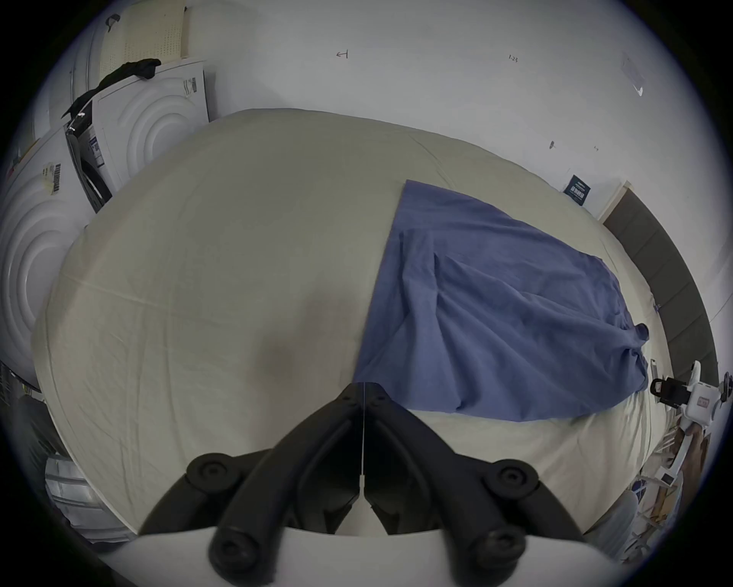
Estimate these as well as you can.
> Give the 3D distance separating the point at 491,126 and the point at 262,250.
About 1013 mm.
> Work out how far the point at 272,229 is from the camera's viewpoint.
About 223 mm.
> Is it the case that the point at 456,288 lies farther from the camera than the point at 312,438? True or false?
True.
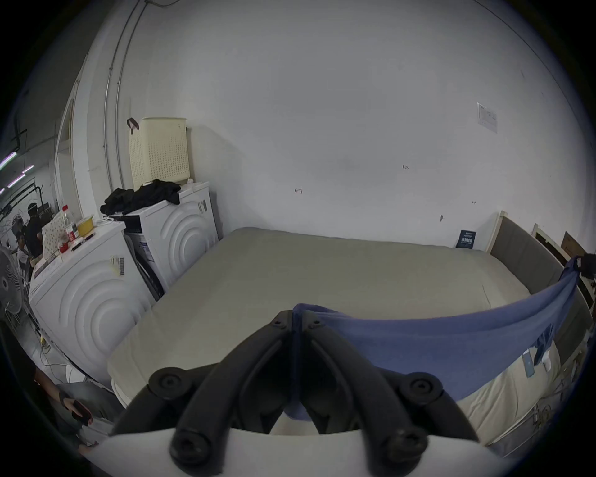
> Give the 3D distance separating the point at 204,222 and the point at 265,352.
About 1165 mm.
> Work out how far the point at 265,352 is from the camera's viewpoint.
About 68 mm.
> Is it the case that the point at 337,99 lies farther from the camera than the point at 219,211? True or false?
False.
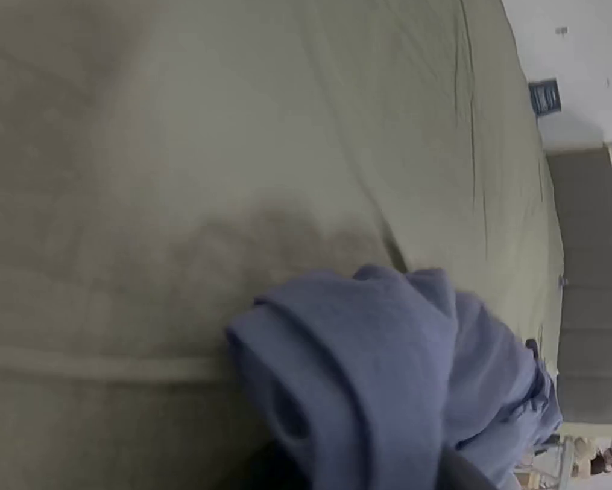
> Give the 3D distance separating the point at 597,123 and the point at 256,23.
About 1627 mm.
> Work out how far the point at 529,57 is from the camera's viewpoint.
About 933 mm.
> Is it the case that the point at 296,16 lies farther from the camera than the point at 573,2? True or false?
False.
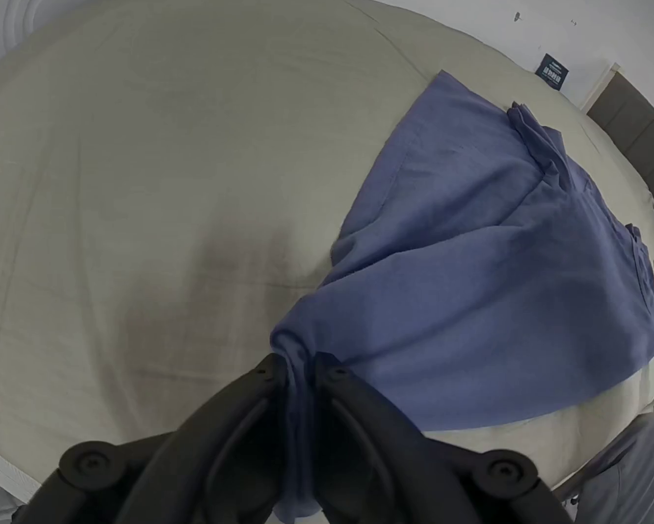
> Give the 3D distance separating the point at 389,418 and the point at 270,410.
About 35 mm.
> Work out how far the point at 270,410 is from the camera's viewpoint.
About 76 mm.
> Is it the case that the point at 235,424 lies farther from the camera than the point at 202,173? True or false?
False.
